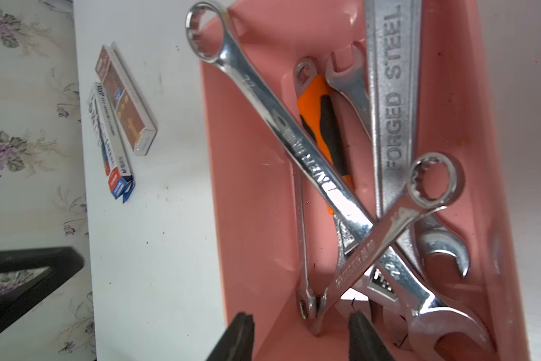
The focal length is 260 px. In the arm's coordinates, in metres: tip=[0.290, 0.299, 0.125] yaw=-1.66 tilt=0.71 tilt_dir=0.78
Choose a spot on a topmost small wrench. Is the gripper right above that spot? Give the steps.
Topmost small wrench: at (382, 245)
Going straight down, the gripper lands at: (360, 268)
Error right in the picture ≈ 0.016 m
Error up in the picture ≈ 0.017 m
Picture right, in the arm's axes = (cos(yaw), sin(yaw)) = (cos(-1.66), sin(-1.66)) = (-0.089, -0.996)
Picture up, in the arm's axes = (-sin(yaw), cos(yaw)) = (0.996, -0.089)
Move = error right * picture right + error up * picture up = 0.016 * (-0.089, -0.996) + 0.017 * (0.996, -0.089) = (0.016, -0.017) m
Target = tip + move = (0.290, 0.299) + (0.016, -0.017) = (0.306, 0.282) m
Distance to move = sqrt(0.016^2 + (-0.017)^2) = 0.023 m
Lined up (within 0.02 m)? 0.023 >= 0.02, so no
